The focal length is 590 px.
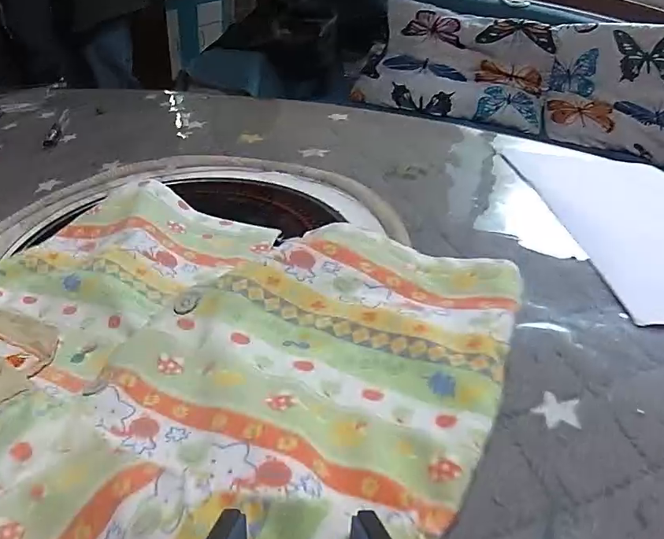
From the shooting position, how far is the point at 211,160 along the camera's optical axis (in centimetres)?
49.2

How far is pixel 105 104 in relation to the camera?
67.7 cm

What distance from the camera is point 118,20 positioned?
4.767 feet

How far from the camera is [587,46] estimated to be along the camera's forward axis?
1607 mm

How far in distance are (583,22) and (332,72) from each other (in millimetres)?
828

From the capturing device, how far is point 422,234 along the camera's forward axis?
1.249 feet

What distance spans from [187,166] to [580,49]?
5.134 ft

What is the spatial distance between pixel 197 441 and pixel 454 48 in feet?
5.86

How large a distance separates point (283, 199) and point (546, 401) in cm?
24.6

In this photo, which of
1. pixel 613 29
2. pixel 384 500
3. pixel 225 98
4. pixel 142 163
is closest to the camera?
pixel 384 500

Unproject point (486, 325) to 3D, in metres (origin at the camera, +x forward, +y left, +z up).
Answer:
(0.267, -0.072, -0.025)

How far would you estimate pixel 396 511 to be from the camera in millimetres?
188

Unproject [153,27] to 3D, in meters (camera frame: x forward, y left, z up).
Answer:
(2.640, 0.841, 1.232)

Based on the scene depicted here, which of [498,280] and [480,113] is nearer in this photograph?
[498,280]

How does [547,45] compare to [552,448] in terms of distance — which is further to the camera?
[547,45]

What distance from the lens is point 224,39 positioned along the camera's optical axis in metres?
1.59

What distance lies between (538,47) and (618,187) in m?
1.40

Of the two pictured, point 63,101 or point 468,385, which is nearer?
point 468,385

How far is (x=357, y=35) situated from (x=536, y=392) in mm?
1753

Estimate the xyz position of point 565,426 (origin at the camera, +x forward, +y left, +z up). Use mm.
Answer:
(234, -103, -64)

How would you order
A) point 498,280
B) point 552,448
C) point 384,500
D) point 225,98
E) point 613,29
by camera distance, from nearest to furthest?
point 384,500, point 552,448, point 498,280, point 225,98, point 613,29

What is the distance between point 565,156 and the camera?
0.53 m

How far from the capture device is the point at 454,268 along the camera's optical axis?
31.9 cm
